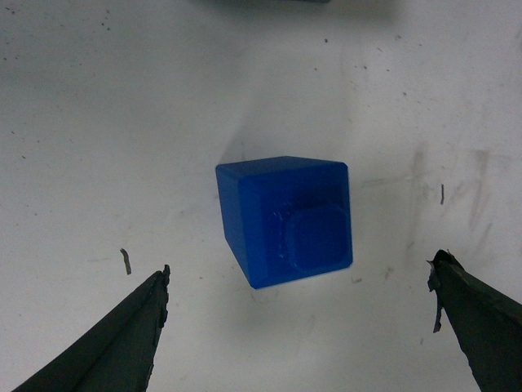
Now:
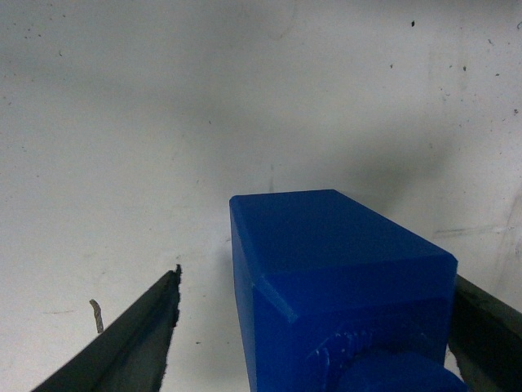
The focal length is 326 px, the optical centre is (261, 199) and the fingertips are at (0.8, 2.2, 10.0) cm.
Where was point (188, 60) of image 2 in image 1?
[179, 75]
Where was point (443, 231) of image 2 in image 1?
[368, 181]
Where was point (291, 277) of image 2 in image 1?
[257, 176]
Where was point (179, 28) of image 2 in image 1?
[172, 54]
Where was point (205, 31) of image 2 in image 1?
[190, 55]
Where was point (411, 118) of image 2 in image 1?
[334, 103]
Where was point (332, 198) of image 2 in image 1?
[284, 158]
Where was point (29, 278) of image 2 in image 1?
[76, 235]
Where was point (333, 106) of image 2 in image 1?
[280, 99]
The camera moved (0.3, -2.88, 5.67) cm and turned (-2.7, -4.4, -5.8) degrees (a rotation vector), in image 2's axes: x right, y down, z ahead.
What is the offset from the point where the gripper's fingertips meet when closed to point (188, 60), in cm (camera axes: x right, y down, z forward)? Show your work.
Same point in image 1: (179, 75)
Lens distortion: small
Corrected for the turn = (179, 75) rotated by (2.7, 4.4, 5.8) degrees = (217, 53)
Disparity in x = 217 - 188 = 29 px
Pixels from centre = 217 - 261 = -44 px
Depth = (focal length * move right - pixels from centre * move ahead) / disparity = (326 * 0.3 - (-44) * 5.67) / 29 = (97.8 - (-249.48)) / 29 = 347.28 / 29 = 12.0 cm
Right of the camera = (x - centre x) * depth / focal length = (188 - 261) * 12.0 / 326 = -2.7 cm
Down from the camera = (y - centre y) * depth / focal length = (60 - 199) * 12.0 / 326 = -5.1 cm
Offset = (right, down, depth) - fingertips = (-2.7, -5.1, 12.0) - (0.8, 2.2, 10.0) = (-3.5, -7.3, 2.0) cm
Between the fingers? no
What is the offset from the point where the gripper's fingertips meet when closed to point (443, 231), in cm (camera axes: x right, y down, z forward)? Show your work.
Same point in image 1: (368, 181)
Lens distortion: small
Corrected for the turn = (368, 181) rotated by (2.7, 4.4, 5.8) degrees = (399, 177)
Disparity in y = 177 - 231 = -54 px
Pixels from centre = 177 - 199 = -22 px
Depth = (focal length * move down - pixels from centre * move ahead) / disparity = (326 * (-2.88) - (-22) * 5.67) / (-54) = (-938.88 - (-124.74)) / (-54) = -814.14 / (-54) = 15.1 cm
Right of the camera = (x - centre x) * depth / focal length = (443 - 261) * 15.1 / 326 = 8.4 cm
Down from the camera = (y - centre y) * depth / focal length = (231 - 199) * 15.1 / 326 = 1.5 cm
Offset = (right, down, depth) - fingertips = (8.4, 1.5, 15.1) - (0.8, 2.2, 10.0) = (7.6, -0.7, 5.1) cm
Between the fingers? no
